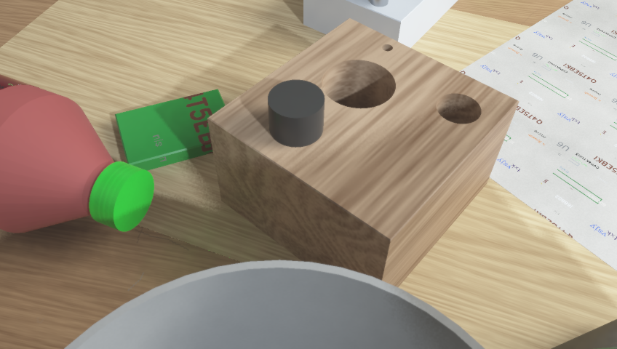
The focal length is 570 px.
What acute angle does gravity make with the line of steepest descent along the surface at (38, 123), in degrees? 58
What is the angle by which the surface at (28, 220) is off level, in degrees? 79
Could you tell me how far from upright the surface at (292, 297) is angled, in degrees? 0
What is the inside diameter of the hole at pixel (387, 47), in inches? 0.2
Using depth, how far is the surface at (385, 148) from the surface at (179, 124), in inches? 5.4
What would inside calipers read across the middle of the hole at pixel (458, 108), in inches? 0.8
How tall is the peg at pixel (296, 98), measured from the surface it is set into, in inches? 0.7
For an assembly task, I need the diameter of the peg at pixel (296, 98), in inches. 1.0
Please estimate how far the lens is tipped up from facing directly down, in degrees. 40
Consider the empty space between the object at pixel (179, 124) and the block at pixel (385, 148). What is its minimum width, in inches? 0.8
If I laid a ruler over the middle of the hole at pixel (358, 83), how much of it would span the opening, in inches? 1.4
